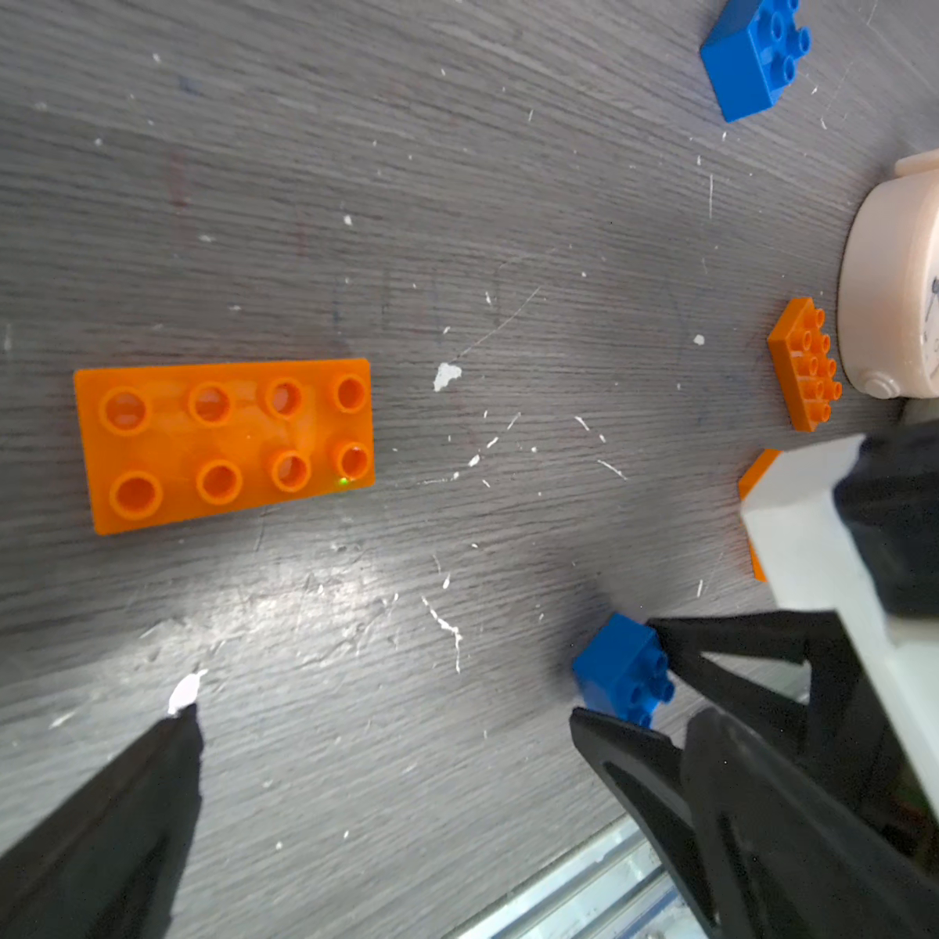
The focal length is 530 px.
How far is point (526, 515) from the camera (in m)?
0.188
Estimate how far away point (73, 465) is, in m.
0.111
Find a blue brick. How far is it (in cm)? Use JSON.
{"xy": [621, 663], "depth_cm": 20.3}
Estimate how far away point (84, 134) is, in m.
0.105
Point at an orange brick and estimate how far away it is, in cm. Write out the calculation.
Pixel: (199, 438)
Edge pixels: (84, 453), (373, 436)
Size in the image = √((373 - 84)² + (453 - 436)²) = 289 px
Real size ≈ 6.2 cm
Distance = focal length × real size / size in the image = 530 × 6.2 / 289 = 11.4 cm
